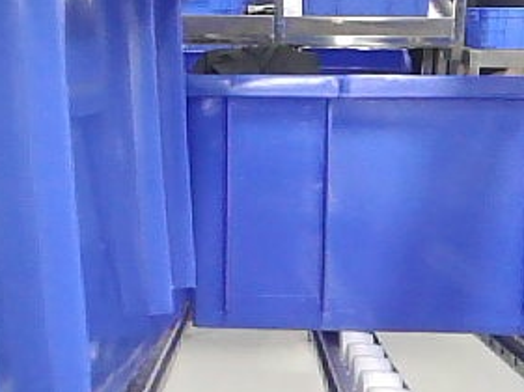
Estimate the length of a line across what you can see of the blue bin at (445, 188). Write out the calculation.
True span ≈ 17.1 cm
Endpoints: (445, 77), (445, 329)
Span in the image = 329 - 77 = 252 px
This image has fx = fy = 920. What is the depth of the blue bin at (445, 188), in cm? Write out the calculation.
Depth = focal length * true span / span in the image = 920 * 17.1 / 252 = 62.4 cm
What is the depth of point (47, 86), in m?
0.257
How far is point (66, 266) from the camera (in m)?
0.262
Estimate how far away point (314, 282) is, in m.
0.641
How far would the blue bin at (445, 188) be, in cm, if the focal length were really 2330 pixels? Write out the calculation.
Depth = focal length * true span / span in the image = 2330 * 17.1 / 252 = 158.1 cm
